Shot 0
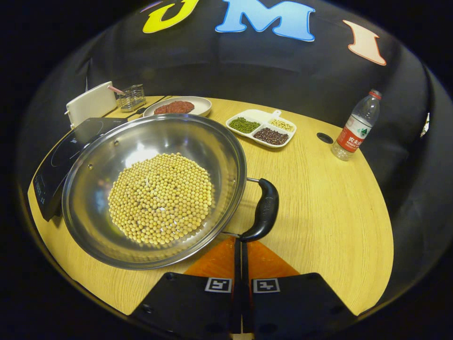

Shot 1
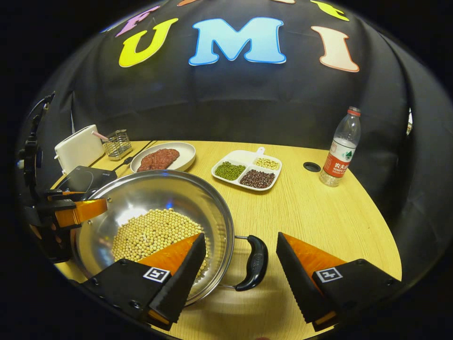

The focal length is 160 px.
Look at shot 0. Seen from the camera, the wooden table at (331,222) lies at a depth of 18.8 cm.
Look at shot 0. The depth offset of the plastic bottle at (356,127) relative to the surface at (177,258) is 13.7 cm.
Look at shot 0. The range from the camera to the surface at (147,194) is 20.9 cm.
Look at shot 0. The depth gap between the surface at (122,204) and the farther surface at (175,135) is 7.7 cm.
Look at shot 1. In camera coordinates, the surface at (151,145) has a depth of 59.3 cm.
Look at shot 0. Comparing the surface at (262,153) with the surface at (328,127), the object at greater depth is the surface at (328,127).
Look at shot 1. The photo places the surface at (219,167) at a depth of 40.6 cm.
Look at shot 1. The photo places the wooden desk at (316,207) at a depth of 26.9 cm.
